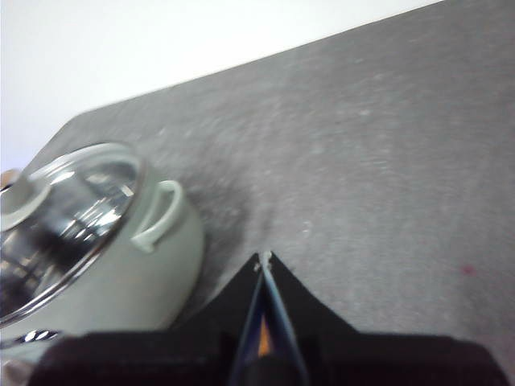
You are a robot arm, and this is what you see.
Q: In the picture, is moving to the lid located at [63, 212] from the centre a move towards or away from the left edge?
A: Towards.
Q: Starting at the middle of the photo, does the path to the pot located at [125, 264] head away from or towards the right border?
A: Away from.
